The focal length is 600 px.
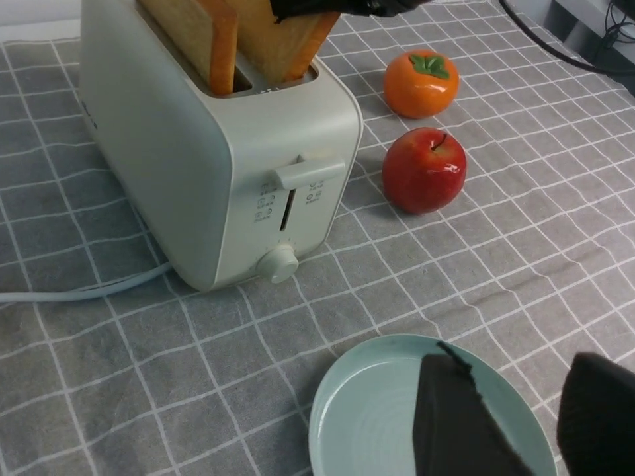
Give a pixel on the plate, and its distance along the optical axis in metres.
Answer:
[365,410], 0.447 metres

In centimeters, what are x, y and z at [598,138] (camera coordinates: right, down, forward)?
(35.9, -12.8, 79.6)

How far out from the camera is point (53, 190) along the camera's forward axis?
1.633 feet

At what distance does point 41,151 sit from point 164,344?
22.3 centimetres

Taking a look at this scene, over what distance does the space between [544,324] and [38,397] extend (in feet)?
1.41

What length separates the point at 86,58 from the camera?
1.527 ft

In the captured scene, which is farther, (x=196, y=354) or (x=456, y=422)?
(x=196, y=354)

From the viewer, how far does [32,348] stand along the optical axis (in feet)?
1.32

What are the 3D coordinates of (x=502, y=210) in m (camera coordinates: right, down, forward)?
(0.195, -0.029, 0.647)

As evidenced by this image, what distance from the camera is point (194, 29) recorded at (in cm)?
36.9

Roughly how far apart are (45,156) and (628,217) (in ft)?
2.04

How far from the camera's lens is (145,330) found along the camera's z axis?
1.426 feet

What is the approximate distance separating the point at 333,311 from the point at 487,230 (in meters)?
0.21

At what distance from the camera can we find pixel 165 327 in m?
0.44

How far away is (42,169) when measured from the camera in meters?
0.51

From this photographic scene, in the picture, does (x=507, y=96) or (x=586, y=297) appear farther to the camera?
(x=507, y=96)

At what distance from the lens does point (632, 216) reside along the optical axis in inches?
27.70

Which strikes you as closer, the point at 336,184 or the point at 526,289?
the point at 336,184
